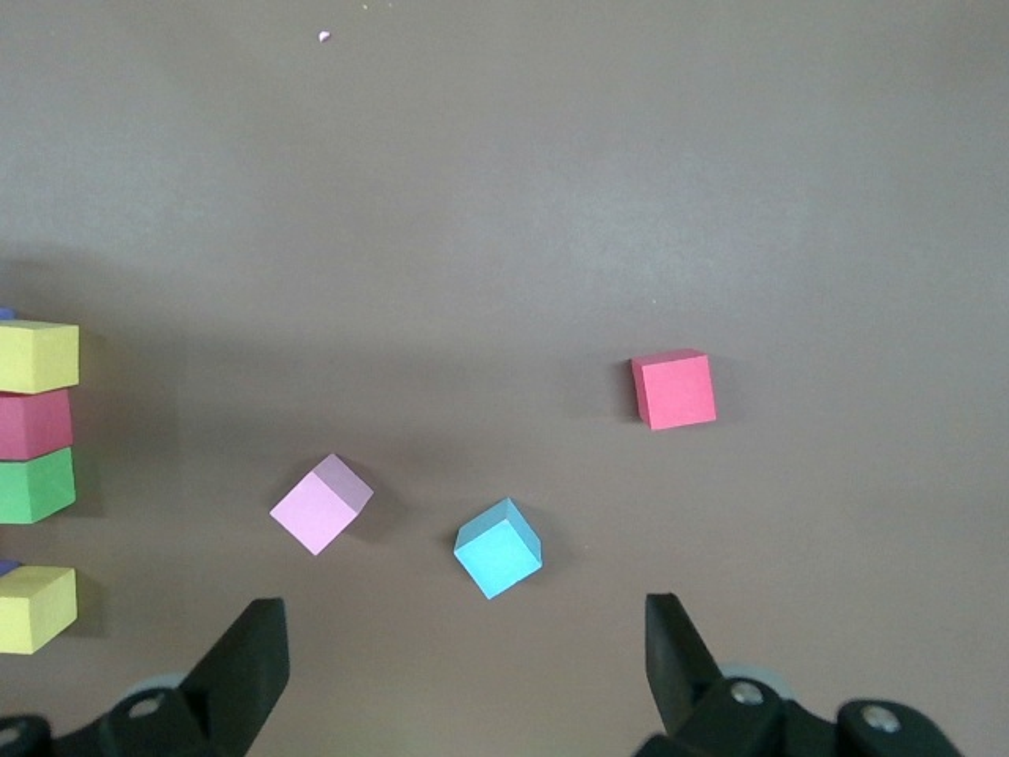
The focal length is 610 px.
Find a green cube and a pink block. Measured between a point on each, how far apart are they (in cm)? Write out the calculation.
Green cube: pixel (37, 488), depth ≈ 58.0 cm
Pink block: pixel (331, 495), depth ≈ 55.9 cm
Offset in the image plane ≈ 29.1 cm
Depth offset = 58.0 - 55.9 = 2.1 cm
Distance = √(offset in the image plane² + depth offset²) = √(29.1² + 2.1²) = 29.2 cm
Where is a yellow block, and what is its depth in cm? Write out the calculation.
Position in the image: (37, 595)
Edges: (38, 566), (38, 648)
Size in pixels = 648 - 566 = 82 px
Physical size ≈ 8.2 cm
Distance = focal length · physical size / size in pixels = 610 · 8.2 / 82 = 61.0 cm
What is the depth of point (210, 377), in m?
0.610
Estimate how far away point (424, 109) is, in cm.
56.7
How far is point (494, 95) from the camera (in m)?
0.564
